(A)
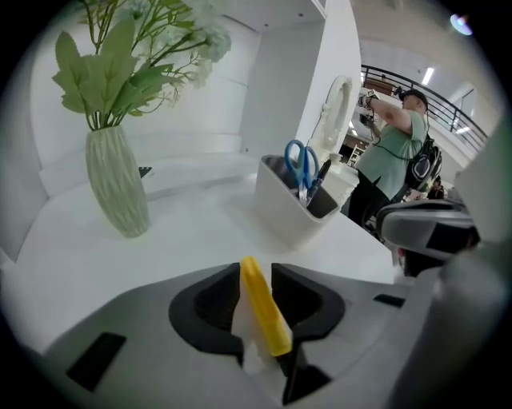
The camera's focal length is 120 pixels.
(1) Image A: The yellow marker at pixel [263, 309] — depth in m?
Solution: Approx. 0.088 metres.
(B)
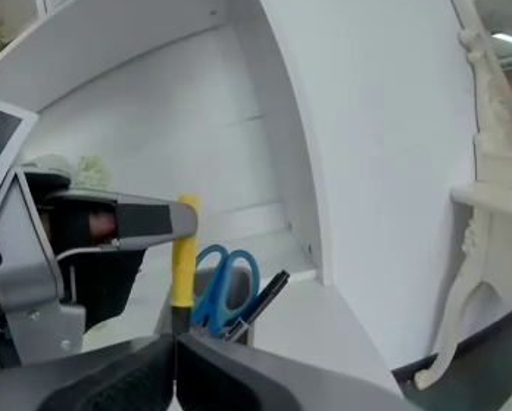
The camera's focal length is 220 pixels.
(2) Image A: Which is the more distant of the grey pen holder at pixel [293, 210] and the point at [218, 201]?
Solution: The point at [218, 201].
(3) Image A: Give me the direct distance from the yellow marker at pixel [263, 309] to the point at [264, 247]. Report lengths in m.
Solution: Approx. 0.077 metres.
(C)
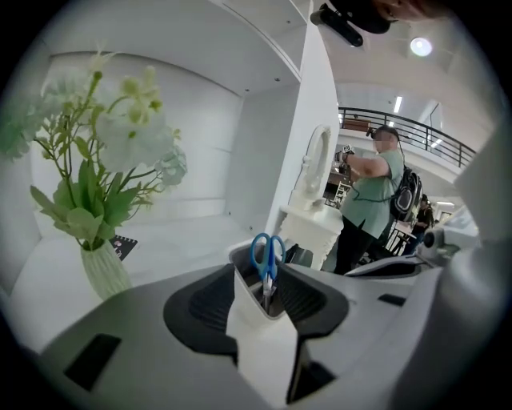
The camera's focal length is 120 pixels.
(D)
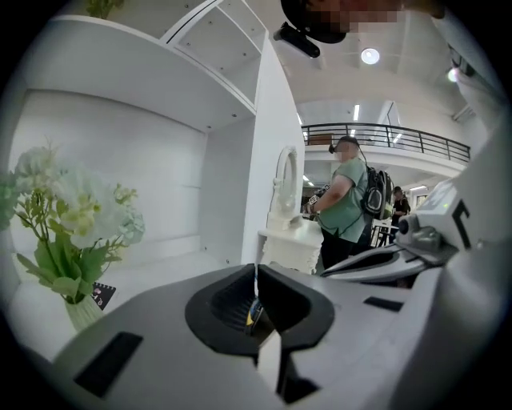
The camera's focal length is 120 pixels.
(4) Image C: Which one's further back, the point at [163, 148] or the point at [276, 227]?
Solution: The point at [276, 227].
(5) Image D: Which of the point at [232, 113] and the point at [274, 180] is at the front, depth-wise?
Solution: The point at [232, 113].
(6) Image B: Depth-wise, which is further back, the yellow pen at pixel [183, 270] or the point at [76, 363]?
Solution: The yellow pen at pixel [183, 270].
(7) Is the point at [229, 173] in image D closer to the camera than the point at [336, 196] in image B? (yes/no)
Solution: Yes.
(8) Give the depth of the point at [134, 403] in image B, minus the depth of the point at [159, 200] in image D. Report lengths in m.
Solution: -0.288 metres.
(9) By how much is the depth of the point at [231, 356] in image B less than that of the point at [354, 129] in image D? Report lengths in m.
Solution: 2.871 metres.
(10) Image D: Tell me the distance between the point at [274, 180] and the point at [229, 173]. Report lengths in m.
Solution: Approx. 0.723 metres.
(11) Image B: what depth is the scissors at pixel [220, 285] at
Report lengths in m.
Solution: Approx. 0.187 metres.
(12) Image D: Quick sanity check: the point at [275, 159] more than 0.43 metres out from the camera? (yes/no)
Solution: Yes.
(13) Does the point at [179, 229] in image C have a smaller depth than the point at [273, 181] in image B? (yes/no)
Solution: Yes.
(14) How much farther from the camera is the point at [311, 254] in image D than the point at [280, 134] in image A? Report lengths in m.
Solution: 0.408 metres.
